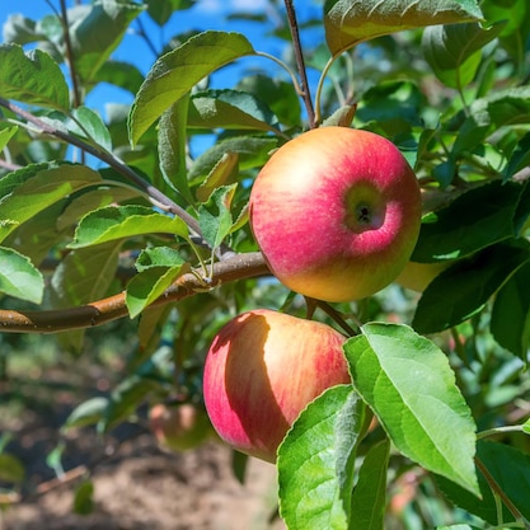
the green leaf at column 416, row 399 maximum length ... 3.3 inches
